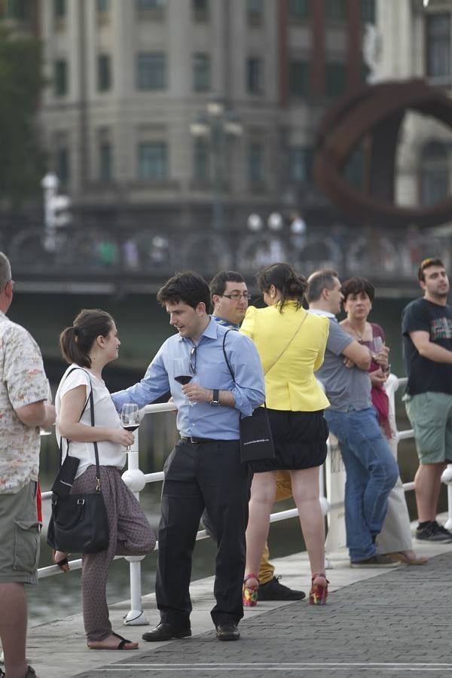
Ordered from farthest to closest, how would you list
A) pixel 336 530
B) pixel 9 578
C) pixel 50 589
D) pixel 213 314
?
pixel 50 589, pixel 336 530, pixel 213 314, pixel 9 578

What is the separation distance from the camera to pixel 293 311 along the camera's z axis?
1595cm

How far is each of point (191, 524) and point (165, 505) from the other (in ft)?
0.48

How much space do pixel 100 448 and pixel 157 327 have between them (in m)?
62.1

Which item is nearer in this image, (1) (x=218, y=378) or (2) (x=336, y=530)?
(1) (x=218, y=378)

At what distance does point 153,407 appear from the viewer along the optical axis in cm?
1598

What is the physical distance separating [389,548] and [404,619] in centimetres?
367

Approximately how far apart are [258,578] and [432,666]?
364cm

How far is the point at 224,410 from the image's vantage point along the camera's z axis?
1424 cm

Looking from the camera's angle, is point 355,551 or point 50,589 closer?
point 355,551

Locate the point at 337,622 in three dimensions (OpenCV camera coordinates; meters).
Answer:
(0.52, 1.31, 14.99)

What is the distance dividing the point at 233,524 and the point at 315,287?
3533 mm

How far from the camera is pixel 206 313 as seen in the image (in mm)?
14297

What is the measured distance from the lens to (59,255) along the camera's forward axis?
3147 inches

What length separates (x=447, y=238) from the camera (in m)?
68.2

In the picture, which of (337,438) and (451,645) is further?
(337,438)

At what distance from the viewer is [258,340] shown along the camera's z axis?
52.1 ft

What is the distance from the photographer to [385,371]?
62.2 feet

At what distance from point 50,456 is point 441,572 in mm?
33380

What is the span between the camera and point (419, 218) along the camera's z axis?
251 feet

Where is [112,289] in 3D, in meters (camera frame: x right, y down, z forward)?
(-2.74, -1.19, 78.62)

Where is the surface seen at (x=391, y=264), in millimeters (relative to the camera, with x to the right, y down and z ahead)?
(3485, -1580, 68437)

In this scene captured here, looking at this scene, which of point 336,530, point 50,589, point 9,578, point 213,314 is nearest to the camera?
point 9,578
